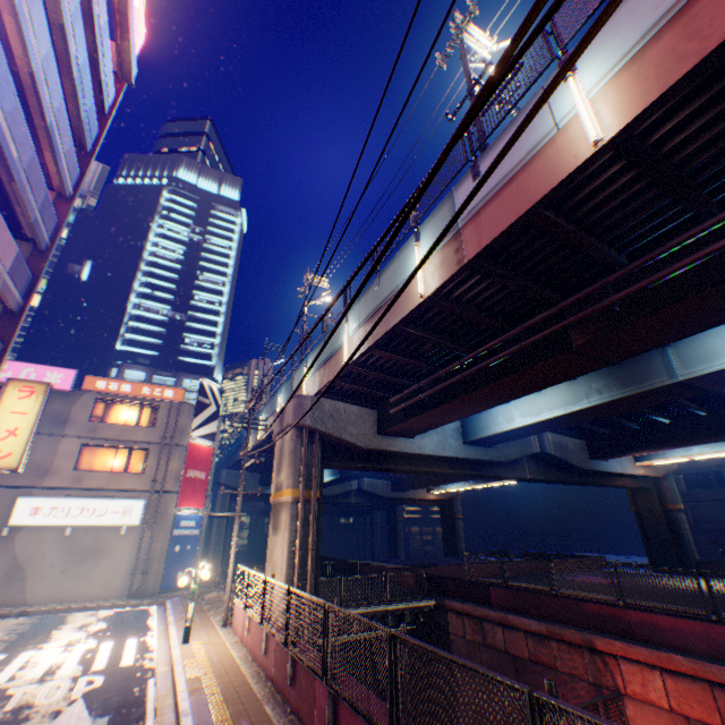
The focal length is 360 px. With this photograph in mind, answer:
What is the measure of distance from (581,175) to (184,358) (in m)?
56.4

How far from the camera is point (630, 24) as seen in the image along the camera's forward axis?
19.6 feet

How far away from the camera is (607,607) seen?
12.2m

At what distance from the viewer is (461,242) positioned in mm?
9055

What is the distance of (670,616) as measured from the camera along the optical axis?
1076 cm

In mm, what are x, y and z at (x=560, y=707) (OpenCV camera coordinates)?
(1548, 2700, 2838)

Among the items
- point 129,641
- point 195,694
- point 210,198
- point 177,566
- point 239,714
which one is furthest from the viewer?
point 210,198

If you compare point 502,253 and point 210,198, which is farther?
point 210,198

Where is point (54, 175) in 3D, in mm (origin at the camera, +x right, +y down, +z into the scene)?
(-13893, -8469, 16375)

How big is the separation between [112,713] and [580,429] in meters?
26.5

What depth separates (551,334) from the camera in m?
9.95

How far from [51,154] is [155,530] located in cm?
2023

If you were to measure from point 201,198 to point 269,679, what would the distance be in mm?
73272

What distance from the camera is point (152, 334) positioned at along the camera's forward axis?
53281 millimetres

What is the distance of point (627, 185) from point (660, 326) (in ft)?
11.8

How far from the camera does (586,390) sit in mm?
14594

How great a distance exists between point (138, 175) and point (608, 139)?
248 feet

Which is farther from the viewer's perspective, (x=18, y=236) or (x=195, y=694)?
(x=18, y=236)

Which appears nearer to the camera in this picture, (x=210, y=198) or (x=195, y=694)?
(x=195, y=694)

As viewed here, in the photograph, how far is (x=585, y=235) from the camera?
26.8ft

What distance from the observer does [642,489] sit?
30.2m

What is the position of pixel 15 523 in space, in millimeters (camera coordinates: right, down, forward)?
(-18647, 8670, 19469)

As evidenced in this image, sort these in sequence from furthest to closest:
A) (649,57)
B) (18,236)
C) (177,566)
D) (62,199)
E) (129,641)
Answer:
(177,566)
(62,199)
(18,236)
(129,641)
(649,57)
